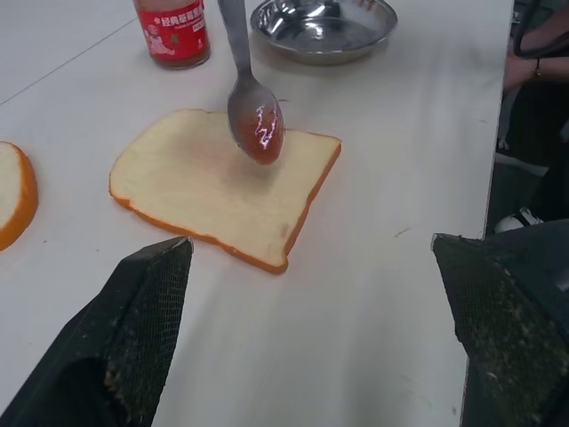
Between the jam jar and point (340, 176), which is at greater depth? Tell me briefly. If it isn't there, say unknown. Farther: the jam jar
